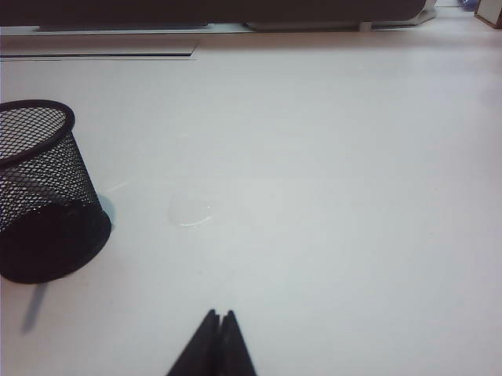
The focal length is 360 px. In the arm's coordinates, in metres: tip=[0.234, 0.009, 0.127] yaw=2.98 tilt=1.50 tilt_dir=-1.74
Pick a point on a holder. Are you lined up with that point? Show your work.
Holder: pixel (43, 196)
Going straight down, the gripper lands: below the picture
Error right in the picture ~ -0.131 m
Error up in the picture ~ 0.127 m
Picture right, in the arm's axes = (cos(yaw), sin(yaw)) = (cos(2.98), sin(2.98)) = (-0.987, 0.161)
Picture up, in the arm's axes = (-sin(yaw), cos(yaw)) = (-0.161, -0.987)
Move = error right * picture right + error up * picture up = -0.131 * (-0.987, 0.161) + 0.127 * (-0.161, -0.987) = (0.109, -0.146) m
Target = tip + move = (0.234, 0.009) + (0.109, -0.146) = (0.343, -0.137) m
Distance to move = sqrt(0.109**2 + (-0.146)**2) = 0.182 m
Lined up (within 0.02 m)? 0.182 >= 0.02, so no
